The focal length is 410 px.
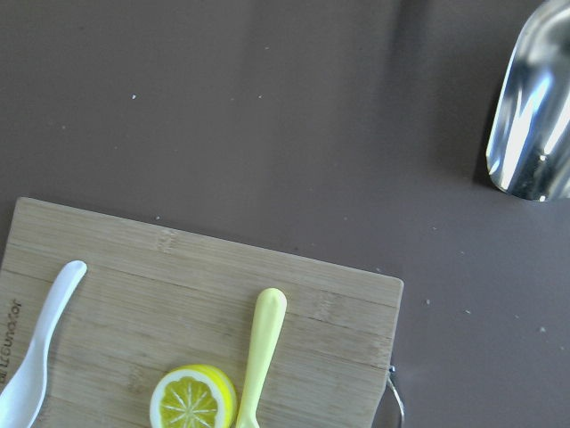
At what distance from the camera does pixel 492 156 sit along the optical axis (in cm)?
29.6

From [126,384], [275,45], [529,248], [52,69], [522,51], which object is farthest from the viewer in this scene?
[52,69]

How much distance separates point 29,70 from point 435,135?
1.212ft

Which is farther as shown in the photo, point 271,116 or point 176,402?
point 271,116

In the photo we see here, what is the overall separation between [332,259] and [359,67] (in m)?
0.157

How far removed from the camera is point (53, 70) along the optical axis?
381mm

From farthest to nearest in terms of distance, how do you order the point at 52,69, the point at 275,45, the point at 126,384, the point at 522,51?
the point at 52,69 > the point at 275,45 > the point at 126,384 > the point at 522,51

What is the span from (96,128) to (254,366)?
0.811 ft

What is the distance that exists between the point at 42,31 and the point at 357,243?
0.351 metres

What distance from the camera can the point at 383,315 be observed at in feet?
0.986

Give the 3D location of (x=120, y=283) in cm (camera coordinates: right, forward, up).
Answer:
(-13.4, 33.3, -5.8)

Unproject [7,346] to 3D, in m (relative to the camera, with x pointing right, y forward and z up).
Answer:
(-0.233, 0.343, -0.112)

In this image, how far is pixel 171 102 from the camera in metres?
0.359

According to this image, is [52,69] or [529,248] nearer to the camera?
[529,248]

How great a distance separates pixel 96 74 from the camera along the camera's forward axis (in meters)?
0.373

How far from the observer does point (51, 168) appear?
1.223 ft

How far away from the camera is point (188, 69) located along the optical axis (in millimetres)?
359

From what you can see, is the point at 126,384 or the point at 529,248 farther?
the point at 126,384

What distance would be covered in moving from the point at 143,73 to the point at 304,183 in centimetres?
17.5

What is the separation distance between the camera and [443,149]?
31.9 cm

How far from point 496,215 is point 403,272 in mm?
81

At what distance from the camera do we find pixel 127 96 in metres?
0.366

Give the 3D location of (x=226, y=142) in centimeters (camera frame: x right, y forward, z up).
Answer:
(-5.0, 34.8, 5.9)
